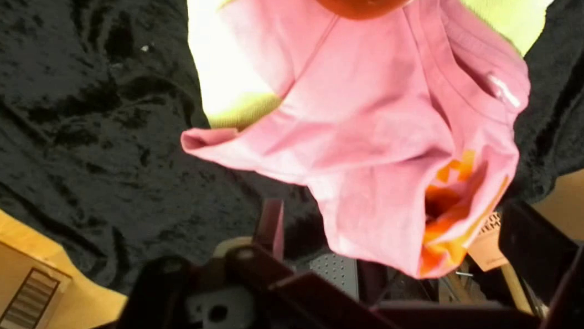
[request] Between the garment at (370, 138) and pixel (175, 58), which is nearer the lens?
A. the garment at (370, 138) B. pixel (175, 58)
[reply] A
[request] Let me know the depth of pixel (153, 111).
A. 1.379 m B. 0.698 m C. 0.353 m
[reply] C
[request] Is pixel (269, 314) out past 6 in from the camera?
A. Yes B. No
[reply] B
